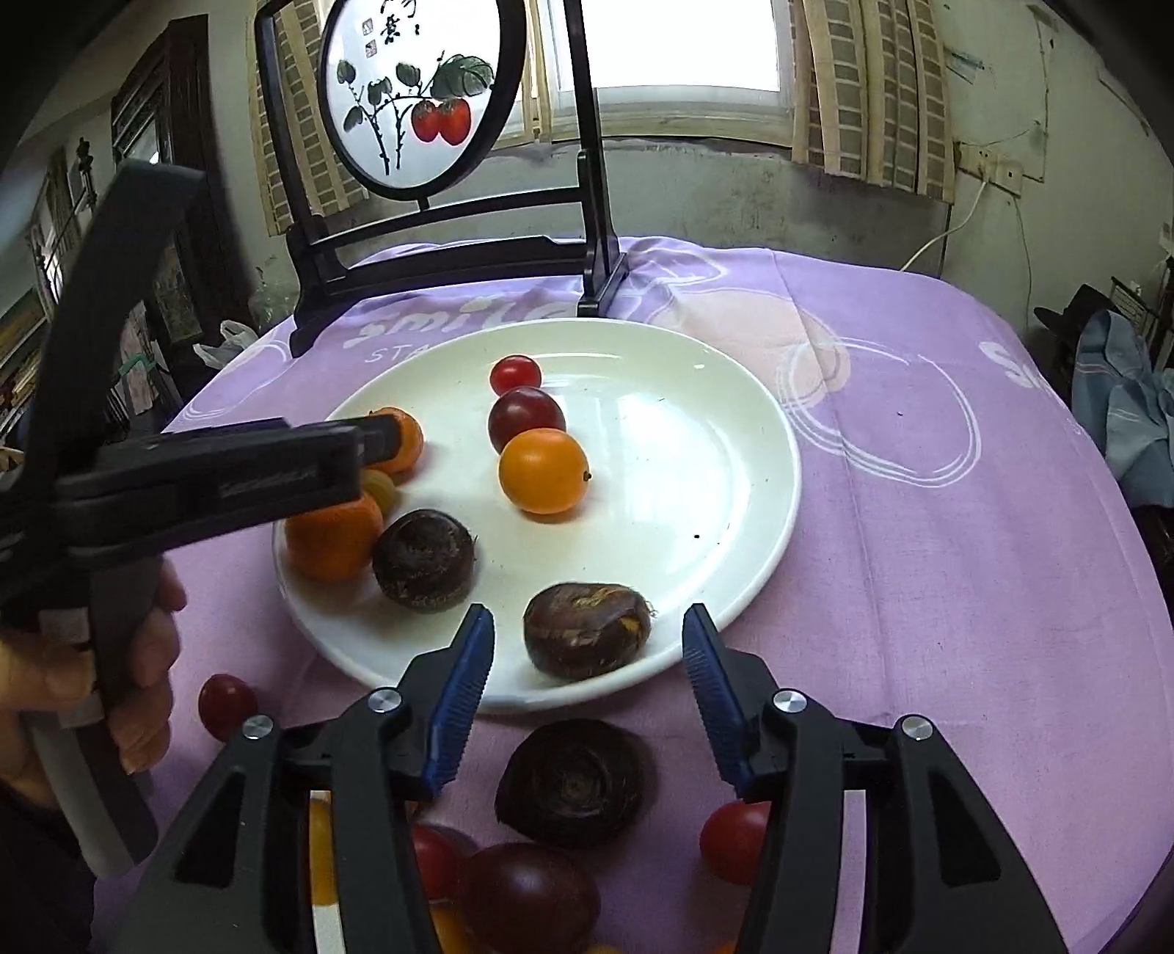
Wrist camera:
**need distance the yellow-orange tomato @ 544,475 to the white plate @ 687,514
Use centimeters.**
6.6

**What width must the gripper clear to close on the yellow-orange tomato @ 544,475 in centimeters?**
3.9

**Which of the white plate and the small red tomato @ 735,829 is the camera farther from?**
white plate

